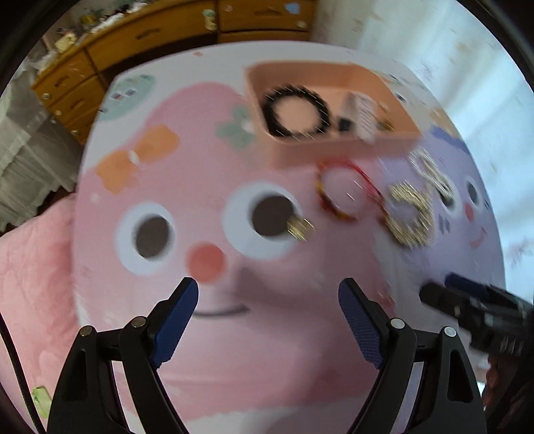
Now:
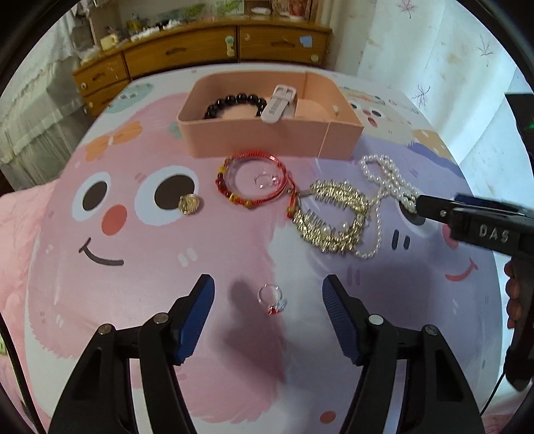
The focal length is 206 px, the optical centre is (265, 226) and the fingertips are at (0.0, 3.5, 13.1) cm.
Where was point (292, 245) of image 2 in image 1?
[387, 246]
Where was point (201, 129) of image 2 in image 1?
[300, 149]
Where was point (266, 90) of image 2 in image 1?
[310, 80]
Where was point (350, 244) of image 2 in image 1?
[424, 239]
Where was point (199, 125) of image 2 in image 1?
[300, 146]
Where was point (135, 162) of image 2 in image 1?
[197, 184]
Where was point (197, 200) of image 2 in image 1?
[309, 223]
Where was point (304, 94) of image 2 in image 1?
[345, 84]
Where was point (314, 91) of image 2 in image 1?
[356, 83]
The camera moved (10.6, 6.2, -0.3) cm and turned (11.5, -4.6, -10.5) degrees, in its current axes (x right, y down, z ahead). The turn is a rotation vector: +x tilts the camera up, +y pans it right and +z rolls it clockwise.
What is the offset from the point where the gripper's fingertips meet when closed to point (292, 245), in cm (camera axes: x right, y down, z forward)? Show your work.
Match in image 1: (387, 246)
Lens distortion: too large to triangulate
Depth ≈ 15.9 cm
Right of the camera = (x - centre x) × depth / focal length = (292 - 265) × 15.9 / 206 = 2.1 cm
Down from the camera = (y - centre y) × depth / focal length = (245 - 226) × 15.9 / 206 = 1.5 cm
From the fingertips = (right, down, depth) - fingertips = (2.1, 1.5, 15.9) - (0.0, 3.5, 13.1) = (2.1, -2.0, 2.8) cm
Between the fingers? no
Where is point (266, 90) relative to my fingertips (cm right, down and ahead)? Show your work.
Match in image 1: (310, 80)
Lens distortion: too large to triangulate
Depth ≈ 24.3 cm
Right of the camera ≈ 0.1 cm
Down from the camera ≈ -19.0 cm
From the fingertips = (right, down, depth) - fingertips = (0.1, -19.0, 24.3) - (0.0, 3.5, 13.1) = (0.1, -22.5, 11.2) cm
Between the fingers? no
